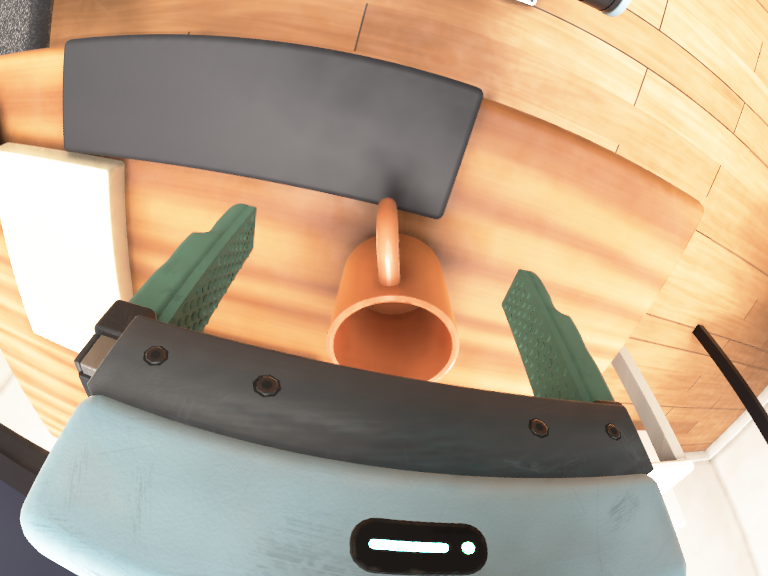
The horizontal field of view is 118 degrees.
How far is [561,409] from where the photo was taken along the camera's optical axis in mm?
70

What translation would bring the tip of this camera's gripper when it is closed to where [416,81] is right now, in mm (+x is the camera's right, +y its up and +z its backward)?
(17, 104, -37)

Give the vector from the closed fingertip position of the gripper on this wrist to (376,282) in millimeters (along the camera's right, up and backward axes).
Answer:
(-5, -10, -49)

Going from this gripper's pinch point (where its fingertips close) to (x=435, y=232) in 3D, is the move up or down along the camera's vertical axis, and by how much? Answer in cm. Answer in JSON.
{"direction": "up", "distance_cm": 2.6}

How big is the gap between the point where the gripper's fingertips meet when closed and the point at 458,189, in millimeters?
111

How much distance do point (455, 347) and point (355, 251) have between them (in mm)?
96

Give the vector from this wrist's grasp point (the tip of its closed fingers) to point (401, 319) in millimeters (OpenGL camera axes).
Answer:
(12, -36, -131)

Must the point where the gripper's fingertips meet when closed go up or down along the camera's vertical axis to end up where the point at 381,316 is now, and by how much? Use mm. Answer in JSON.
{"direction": "down", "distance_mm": 34}

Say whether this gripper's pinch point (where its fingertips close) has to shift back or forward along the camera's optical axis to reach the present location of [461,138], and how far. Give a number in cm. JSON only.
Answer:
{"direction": "forward", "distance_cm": 5.5}

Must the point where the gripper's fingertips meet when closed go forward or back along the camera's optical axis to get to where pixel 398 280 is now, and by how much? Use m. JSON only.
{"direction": "forward", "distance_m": 0.045}

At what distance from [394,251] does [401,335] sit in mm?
98

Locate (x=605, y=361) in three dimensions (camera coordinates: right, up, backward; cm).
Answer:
(22.4, -7.4, -32.8)

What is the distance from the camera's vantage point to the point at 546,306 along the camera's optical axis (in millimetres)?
131

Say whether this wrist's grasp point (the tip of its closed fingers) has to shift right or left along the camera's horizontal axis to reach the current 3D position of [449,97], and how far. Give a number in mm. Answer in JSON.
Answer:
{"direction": "right", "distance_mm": 36}

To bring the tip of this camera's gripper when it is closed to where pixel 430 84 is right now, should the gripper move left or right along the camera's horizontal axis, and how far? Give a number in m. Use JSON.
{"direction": "right", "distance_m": 0.025}

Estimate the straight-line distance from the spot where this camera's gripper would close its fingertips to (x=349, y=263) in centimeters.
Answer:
9.8

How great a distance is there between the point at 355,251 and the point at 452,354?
0.097m

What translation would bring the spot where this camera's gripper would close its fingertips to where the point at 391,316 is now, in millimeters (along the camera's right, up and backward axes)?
(4, -34, -135)

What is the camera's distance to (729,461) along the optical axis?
1.753 metres

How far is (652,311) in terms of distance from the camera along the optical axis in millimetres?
1231
